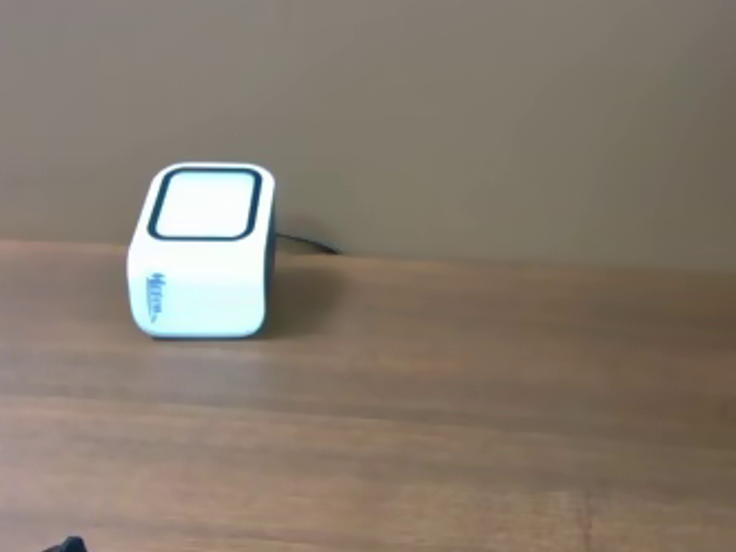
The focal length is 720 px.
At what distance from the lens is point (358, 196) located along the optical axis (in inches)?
24.53

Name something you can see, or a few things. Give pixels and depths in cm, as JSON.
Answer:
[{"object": "scanner", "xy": [202, 253], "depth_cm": 49.2}]

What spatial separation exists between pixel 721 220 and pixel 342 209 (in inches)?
12.77

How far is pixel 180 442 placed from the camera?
1.319 feet

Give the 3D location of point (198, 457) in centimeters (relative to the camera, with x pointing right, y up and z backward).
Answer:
(-8.9, -9.7, -39.0)

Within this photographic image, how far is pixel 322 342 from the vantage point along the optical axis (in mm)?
501

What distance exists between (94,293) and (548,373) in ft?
1.142

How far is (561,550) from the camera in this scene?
1.053 ft

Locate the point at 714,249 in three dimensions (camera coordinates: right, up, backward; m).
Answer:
(0.302, 0.024, -0.599)

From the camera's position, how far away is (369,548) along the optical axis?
32.7 cm

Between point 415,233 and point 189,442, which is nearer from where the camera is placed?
point 189,442

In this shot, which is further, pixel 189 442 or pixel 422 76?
pixel 422 76

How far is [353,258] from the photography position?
0.634 metres

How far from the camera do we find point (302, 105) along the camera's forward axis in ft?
1.954

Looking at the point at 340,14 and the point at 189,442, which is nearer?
the point at 189,442

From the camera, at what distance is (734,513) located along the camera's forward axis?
340 millimetres

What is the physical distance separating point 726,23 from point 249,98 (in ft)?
1.224

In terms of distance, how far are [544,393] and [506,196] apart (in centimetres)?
21.6
